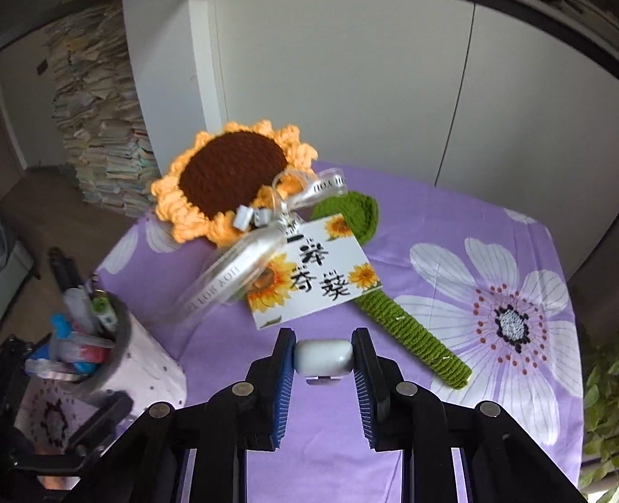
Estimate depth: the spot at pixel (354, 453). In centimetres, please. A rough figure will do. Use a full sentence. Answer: Seen from the camera, the spot at pixel (354, 453) lies at a depth of 16 centimetres.
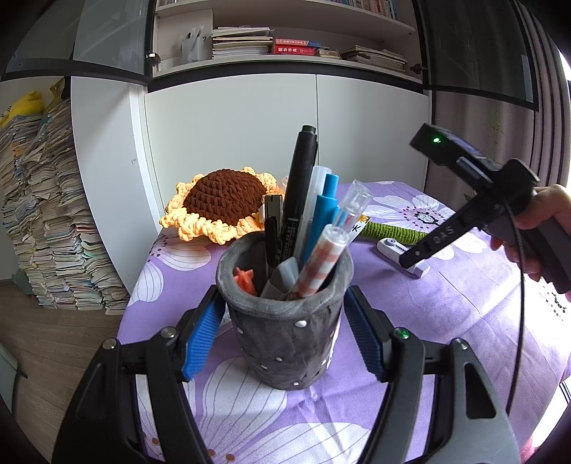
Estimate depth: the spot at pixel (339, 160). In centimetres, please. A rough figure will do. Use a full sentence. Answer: Seen from the camera, the spot at pixel (339, 160) lies at a depth of 69 centimetres.
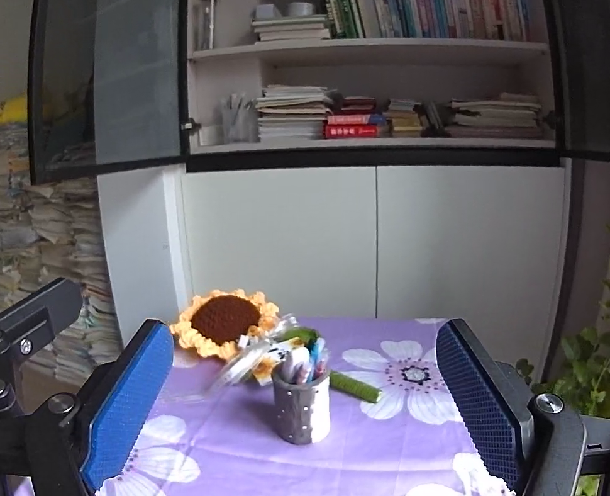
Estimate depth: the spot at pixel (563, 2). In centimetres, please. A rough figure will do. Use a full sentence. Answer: Seen from the camera, the spot at pixel (563, 2) lies at a depth of 68 centimetres.
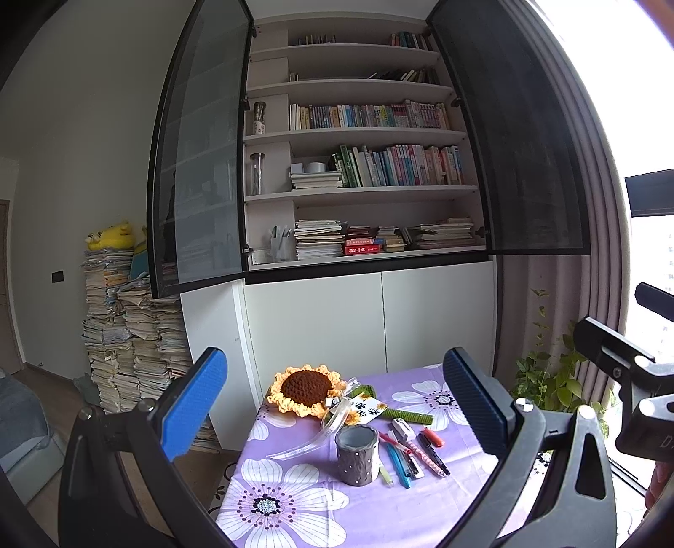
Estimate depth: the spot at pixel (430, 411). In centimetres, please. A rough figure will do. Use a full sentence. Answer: Seen from the camera, the spot at pixel (430, 411) lies at a depth of 52 centimetres.
